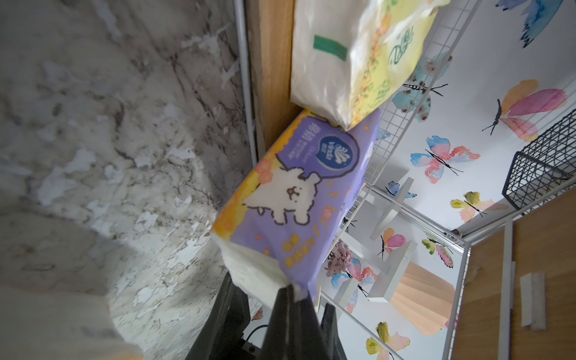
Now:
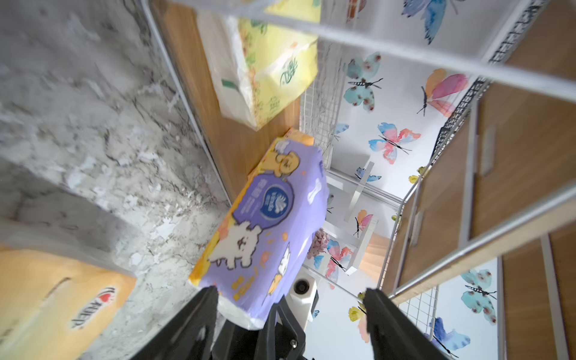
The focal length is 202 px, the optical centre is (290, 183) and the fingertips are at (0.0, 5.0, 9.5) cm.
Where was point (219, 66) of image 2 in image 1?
[322, 9]
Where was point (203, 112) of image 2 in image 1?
[266, 88]
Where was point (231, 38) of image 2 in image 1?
out of view
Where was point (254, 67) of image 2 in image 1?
[391, 15]
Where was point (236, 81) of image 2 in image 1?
[346, 40]
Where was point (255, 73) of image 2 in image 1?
[386, 29]
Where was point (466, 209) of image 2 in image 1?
out of view
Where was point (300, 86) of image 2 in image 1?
[404, 73]
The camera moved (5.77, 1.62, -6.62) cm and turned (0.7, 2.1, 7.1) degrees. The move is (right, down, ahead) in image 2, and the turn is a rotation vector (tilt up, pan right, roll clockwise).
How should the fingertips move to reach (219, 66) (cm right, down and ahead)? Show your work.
In image 1: (322, 9)
Lens distortion: small
Without the rotation = (322, 9) rotated by (-0.7, -2.1, -7.1) degrees = (293, 12)
Parallax in x = 293 - 219 = 74 px
Pixels from centre = 293 - 290 = 3 px
Depth = (focal length × move right - pixels from centre × move ahead) / parallax = (202 × 5.77 - 3 × (-6.62)) / 74 = (1165.54 - (-19.86)) / 74 = 1185.4 / 74 = 16.0 cm
Right of the camera ≈ -5.7 cm
Down from the camera ≈ -8.7 cm
From the fingertips = (right, down, depth) - fingertips = (-5.7, -8.7, 16.0) - (0.0, 5.0, 9.5) = (-5.7, -13.7, 6.5) cm
If I closed now, would that point be between the fingertips? no
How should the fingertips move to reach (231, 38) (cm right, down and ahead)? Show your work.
In image 1: out of view, so can't triangulate
Depth by eye ≈ 13.4 cm
Right of the camera ≈ -3.9 cm
Down from the camera ≈ -9.0 cm
From the fingertips = (right, down, depth) - fingertips = (-3.9, -9.0, 13.4) - (0.0, 5.0, 9.5) = (-3.9, -14.0, 3.9) cm
If I closed now, would that point be between the fingertips? no
